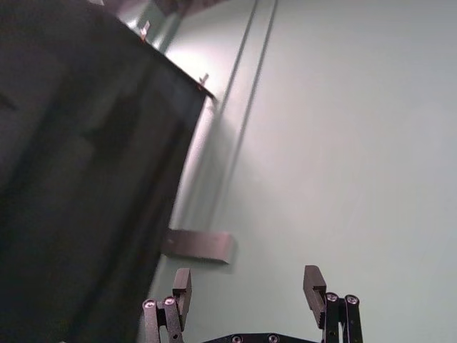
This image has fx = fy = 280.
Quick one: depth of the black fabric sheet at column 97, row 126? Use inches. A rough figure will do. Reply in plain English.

The black fabric sheet at column 97, row 126 lies at roughly 35in from the camera.

